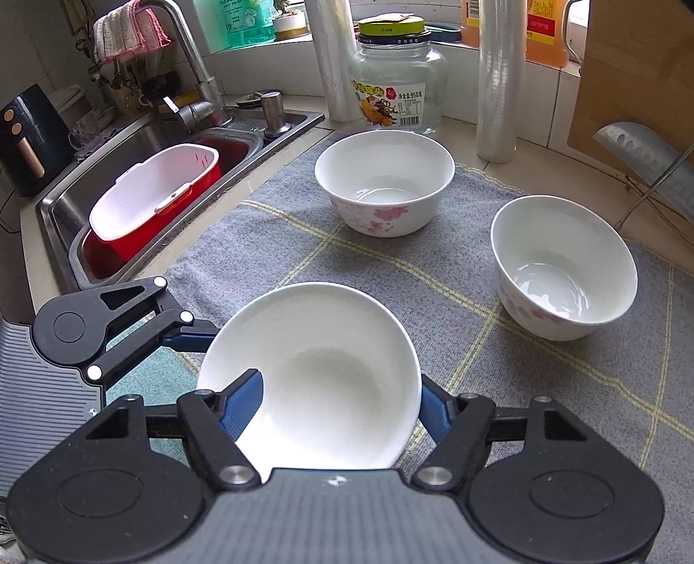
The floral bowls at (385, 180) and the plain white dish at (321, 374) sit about 20.4 cm from each other.
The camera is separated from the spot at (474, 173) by 30.8 cm.
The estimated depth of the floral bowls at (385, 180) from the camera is 30.1 cm.
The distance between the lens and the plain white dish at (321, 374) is 15.8 cm.
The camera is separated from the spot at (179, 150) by 46.7 cm.
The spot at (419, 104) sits 32.4 cm from the camera.
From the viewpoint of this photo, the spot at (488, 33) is 23.0 cm away.
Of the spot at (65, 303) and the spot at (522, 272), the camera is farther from the spot at (522, 272).
